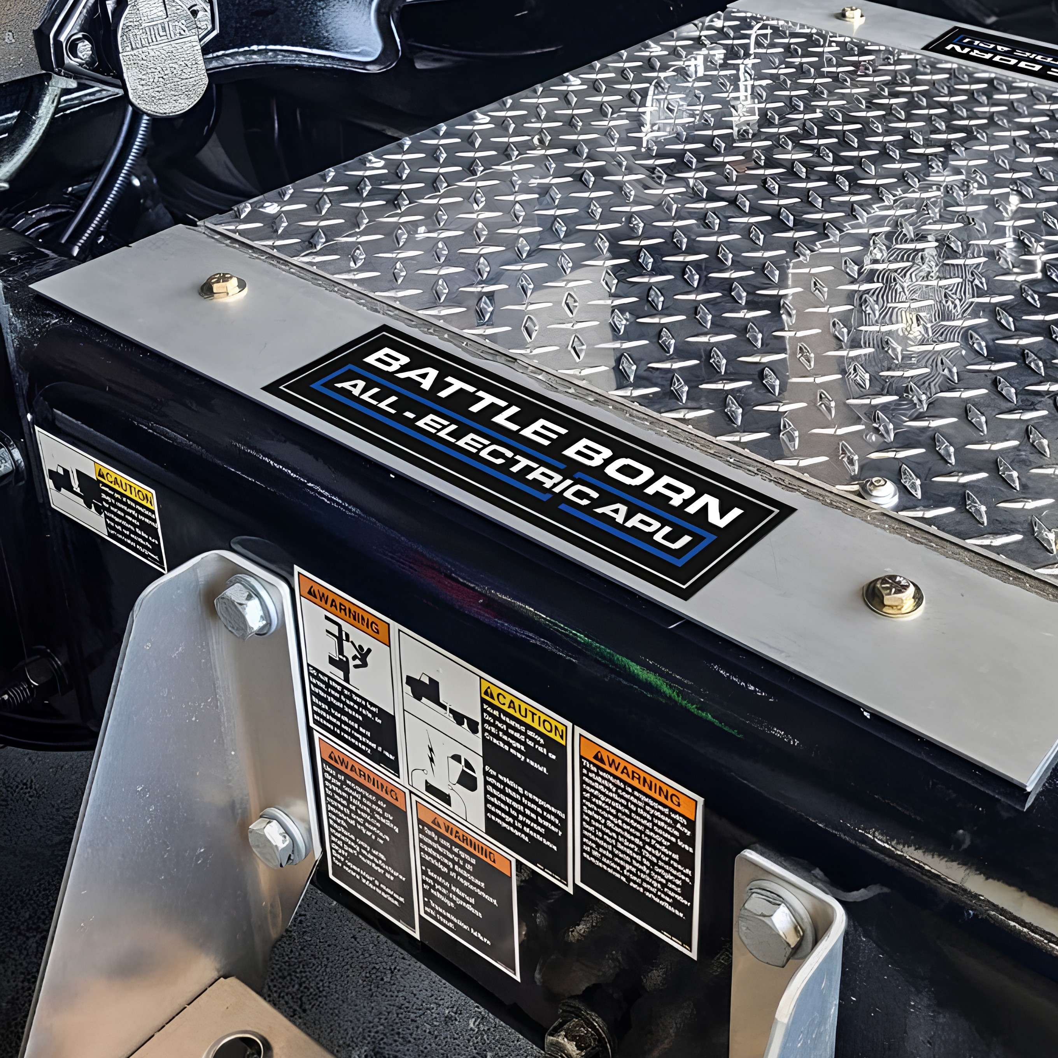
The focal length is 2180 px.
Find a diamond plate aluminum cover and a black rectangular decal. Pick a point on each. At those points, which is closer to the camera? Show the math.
Diamond plate aluminum cover: pixel (878, 281), depth ≈ 135.9 cm
Black rectangular decal: pixel (538, 457), depth ≈ 117.7 cm
Compare the depths: 117.7 < 135.9
Answer: black rectangular decal
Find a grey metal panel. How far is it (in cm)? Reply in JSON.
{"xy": [766, 600], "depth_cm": 108.8}
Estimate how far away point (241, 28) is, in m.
1.76
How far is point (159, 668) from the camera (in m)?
1.18
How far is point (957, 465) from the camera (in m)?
1.18
